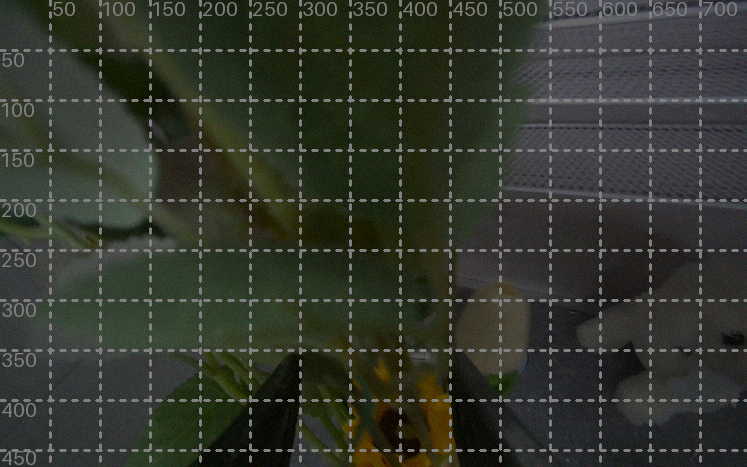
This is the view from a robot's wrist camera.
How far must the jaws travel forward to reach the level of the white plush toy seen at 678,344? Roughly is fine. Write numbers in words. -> Thirteen centimetres.
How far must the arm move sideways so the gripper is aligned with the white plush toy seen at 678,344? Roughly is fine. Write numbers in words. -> Right thirty-two centimetres.
